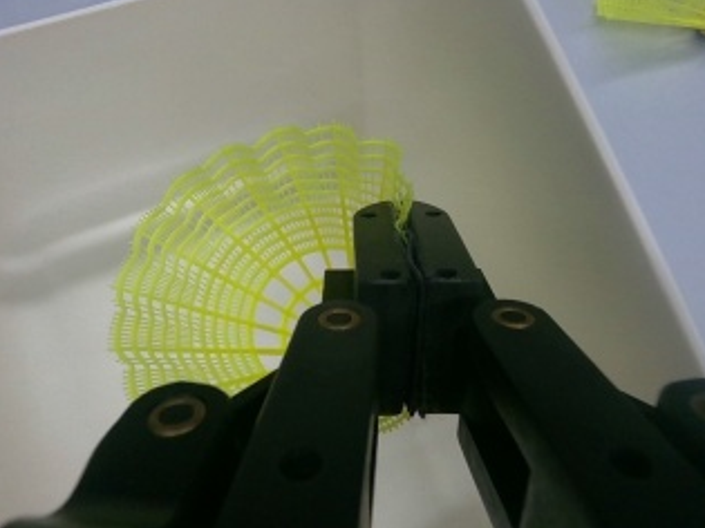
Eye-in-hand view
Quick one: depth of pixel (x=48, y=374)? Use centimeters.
20.2 cm
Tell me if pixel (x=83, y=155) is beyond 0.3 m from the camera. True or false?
false
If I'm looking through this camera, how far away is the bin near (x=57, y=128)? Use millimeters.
177 mm
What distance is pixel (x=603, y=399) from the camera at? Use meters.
0.060 m
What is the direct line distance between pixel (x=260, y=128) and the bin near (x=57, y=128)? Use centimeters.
7.9 cm
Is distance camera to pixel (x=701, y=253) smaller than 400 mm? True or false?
true
